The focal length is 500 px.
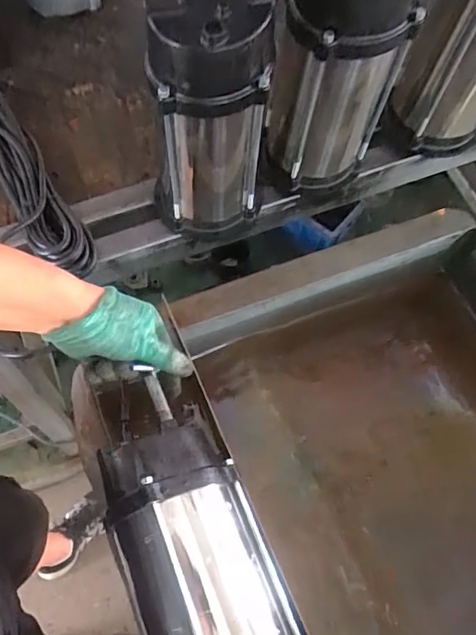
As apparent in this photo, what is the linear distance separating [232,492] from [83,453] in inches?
8.01

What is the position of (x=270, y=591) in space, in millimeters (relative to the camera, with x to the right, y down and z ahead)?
(29, 242, 416)

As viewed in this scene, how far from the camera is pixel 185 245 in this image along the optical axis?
0.72 meters

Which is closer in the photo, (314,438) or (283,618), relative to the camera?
(283,618)

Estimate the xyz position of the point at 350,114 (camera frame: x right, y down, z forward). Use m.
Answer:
(0.121, -0.223, 0.651)

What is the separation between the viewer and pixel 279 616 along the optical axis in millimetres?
407

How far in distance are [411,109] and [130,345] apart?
0.54 metres

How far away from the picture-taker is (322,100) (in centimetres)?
63.1

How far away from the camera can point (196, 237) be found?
0.71 m

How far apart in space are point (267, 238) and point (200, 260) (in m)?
0.23

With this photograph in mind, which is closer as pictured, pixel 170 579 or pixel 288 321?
pixel 170 579

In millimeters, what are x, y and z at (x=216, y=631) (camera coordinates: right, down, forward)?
(-17, 255, 373)

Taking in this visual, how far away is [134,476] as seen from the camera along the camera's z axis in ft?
1.39

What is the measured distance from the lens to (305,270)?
686mm

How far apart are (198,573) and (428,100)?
2.155 ft

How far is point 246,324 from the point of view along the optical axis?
699 millimetres

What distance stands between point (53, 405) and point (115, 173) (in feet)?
1.73

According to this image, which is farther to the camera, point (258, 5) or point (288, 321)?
point (288, 321)

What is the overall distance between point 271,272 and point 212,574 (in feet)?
1.32

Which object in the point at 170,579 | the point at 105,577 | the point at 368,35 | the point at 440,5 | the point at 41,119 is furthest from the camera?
the point at 105,577

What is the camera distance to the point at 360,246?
71.5cm

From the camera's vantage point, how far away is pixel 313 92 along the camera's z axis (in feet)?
2.04

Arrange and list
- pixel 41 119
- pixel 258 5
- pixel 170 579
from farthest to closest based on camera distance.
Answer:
pixel 41 119 → pixel 258 5 → pixel 170 579
